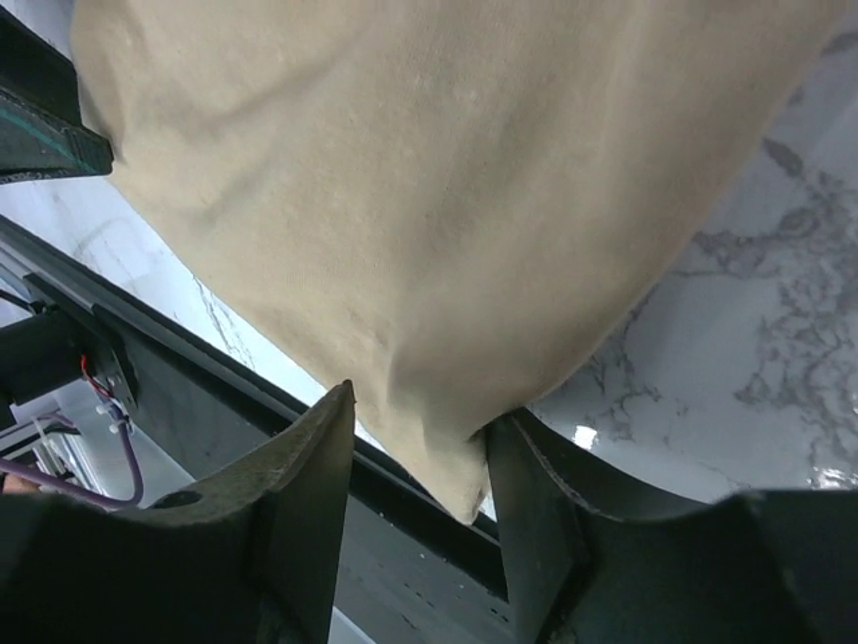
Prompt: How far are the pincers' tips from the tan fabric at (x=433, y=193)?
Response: 2.3in

